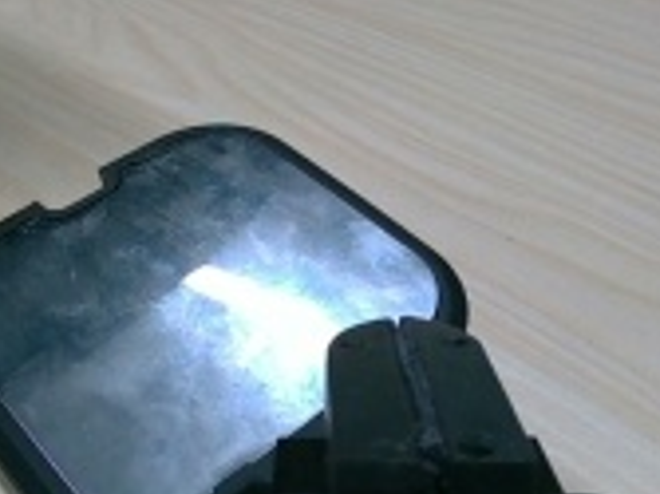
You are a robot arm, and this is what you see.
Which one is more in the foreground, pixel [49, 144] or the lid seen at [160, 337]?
lid seen at [160, 337]
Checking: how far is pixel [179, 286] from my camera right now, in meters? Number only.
0.137
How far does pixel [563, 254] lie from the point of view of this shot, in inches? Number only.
10.6
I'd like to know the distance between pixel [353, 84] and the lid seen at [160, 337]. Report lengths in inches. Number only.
8.8
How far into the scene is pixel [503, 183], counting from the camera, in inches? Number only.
11.6
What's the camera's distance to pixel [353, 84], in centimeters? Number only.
33.8
